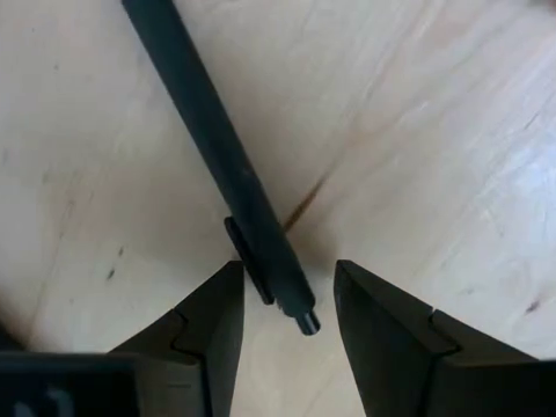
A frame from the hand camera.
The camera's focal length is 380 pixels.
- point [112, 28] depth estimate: 8.3 cm
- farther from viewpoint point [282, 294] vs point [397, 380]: Point [282, 294]
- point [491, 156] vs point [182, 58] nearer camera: Point [182, 58]
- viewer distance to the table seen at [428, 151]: 10.6 cm
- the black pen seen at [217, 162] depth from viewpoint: 9.4 cm
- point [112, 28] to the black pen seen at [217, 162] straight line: 3.9 cm
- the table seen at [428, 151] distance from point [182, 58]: 6.9 cm
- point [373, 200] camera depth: 10.9 cm
